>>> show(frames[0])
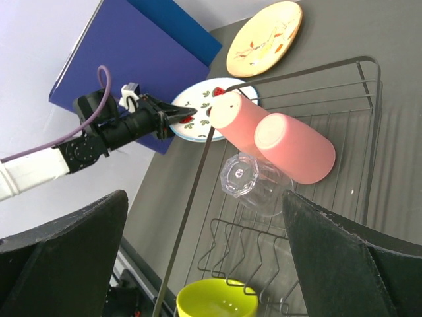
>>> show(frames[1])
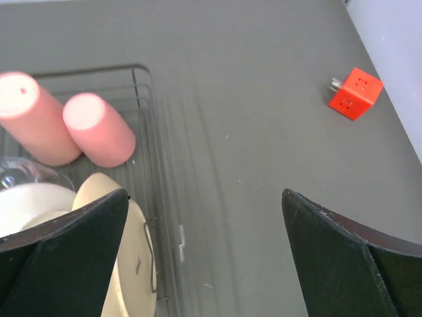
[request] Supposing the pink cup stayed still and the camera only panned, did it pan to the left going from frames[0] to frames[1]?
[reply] no
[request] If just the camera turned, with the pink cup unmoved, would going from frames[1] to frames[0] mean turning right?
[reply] no
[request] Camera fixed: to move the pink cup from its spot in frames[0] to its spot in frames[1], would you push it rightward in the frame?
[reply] no
